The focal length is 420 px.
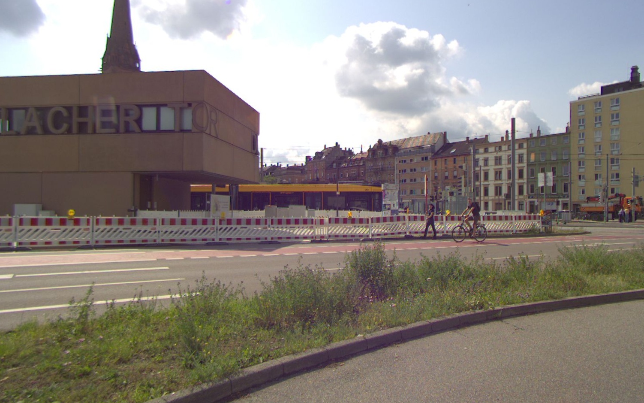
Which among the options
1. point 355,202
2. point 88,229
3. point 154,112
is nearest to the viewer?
point 88,229

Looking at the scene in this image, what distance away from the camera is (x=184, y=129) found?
20.3 metres

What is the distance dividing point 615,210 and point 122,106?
60760mm

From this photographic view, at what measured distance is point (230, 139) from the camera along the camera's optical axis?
24.2 m

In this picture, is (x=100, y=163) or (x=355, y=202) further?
(x=355, y=202)

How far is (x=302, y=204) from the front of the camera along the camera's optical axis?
2834cm

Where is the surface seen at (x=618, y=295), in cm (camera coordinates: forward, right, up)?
(666, 477, -145)

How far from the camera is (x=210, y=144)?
21.4 m

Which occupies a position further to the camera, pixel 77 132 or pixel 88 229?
pixel 77 132

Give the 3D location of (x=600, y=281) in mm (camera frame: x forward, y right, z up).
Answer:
(6787, 4553, -1259)

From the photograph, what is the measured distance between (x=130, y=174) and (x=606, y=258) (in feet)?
64.1

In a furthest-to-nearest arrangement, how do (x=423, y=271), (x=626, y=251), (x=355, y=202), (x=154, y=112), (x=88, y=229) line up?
(x=355, y=202)
(x=154, y=112)
(x=88, y=229)
(x=626, y=251)
(x=423, y=271)

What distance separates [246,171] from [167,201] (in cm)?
516

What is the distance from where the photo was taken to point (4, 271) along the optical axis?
8739 millimetres

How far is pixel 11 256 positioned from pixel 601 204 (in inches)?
2236

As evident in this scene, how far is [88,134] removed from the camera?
21.0m

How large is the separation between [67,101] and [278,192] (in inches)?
678

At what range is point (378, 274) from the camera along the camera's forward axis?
271 inches

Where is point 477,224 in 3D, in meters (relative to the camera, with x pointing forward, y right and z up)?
(18.66, 6.95, -0.98)

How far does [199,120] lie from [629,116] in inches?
3305

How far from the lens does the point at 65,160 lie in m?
21.2

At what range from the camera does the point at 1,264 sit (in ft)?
31.5

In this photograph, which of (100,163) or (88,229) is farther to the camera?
(100,163)
